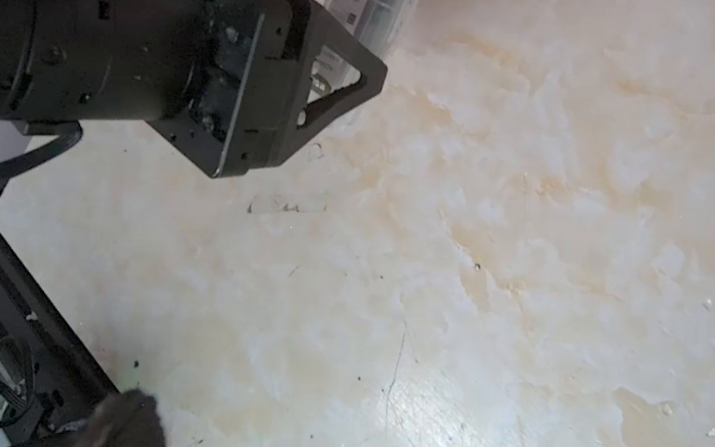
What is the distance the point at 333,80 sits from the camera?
0.28 meters

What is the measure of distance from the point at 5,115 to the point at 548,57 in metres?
0.28

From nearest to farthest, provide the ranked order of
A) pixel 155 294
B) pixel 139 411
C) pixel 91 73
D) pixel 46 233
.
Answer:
pixel 139 411
pixel 91 73
pixel 155 294
pixel 46 233

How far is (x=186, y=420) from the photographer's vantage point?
467 mm

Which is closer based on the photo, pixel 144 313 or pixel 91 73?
pixel 91 73

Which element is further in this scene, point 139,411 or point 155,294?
point 155,294

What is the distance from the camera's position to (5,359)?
1.862ft

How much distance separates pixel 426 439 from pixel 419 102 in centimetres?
19.2

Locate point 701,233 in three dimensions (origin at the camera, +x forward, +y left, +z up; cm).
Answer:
(29.6, -18.6, -0.6)

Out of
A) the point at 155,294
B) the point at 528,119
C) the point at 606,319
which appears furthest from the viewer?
the point at 155,294

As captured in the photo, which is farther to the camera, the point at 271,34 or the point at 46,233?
the point at 46,233

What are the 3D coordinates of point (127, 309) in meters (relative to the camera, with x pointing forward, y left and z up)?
(0.508, 0.174, -0.055)

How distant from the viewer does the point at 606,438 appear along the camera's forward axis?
0.32 metres

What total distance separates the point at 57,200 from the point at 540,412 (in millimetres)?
447

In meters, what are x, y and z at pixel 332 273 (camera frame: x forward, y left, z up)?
(0.413, 0.014, -0.027)

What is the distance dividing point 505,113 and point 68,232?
397mm

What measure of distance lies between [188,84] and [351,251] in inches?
8.03

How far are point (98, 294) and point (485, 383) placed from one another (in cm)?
33.1

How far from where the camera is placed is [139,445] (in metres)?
0.10

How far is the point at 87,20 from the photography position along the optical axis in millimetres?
188

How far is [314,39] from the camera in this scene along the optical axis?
0.23 meters

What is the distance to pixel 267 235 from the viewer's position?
1.454 feet

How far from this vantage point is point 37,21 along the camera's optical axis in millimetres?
178
